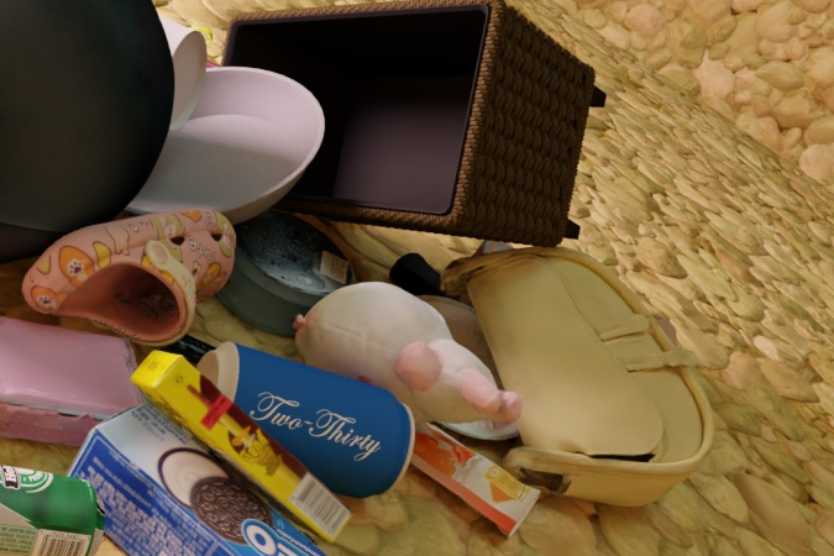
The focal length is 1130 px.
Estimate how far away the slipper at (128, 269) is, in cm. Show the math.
Edge pixels: (22, 293), (234, 261)
Real size across the line of sight ≈ 15.1 cm
Size in the image = √((234 - 22)² + (293 - 261)²) = 214 px
Depth = focal length × real size / size in the image = 1130 × 15.1 / 214 = 79.7 cm
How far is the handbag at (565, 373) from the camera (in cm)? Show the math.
Edge pixels: (544, 247), (630, 506)
Real size across the line of sight ≈ 23.0 cm
Size in the image = √((630 - 544)² + (506 - 247)²) = 273 px
Depth = focal length × real size / size in the image = 1130 × 23.0 / 273 = 95.2 cm
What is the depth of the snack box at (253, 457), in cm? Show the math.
Edge pixels: (145, 359), (338, 534)
Real size across the line of sight ≈ 15.8 cm
Size in the image = √((338 - 145)² + (534 - 359)²) = 261 px
Depth = focal length × real size / size in the image = 1130 × 15.8 / 261 = 68.4 cm
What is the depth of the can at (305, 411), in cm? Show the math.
Edge pixels: (225, 342), (394, 484)
Real size across the line of sight ≈ 15.1 cm
Size in the image = √((394 - 225)² + (484 - 342)²) = 221 px
Depth = focal length × real size / size in the image = 1130 × 15.1 / 221 = 77.2 cm
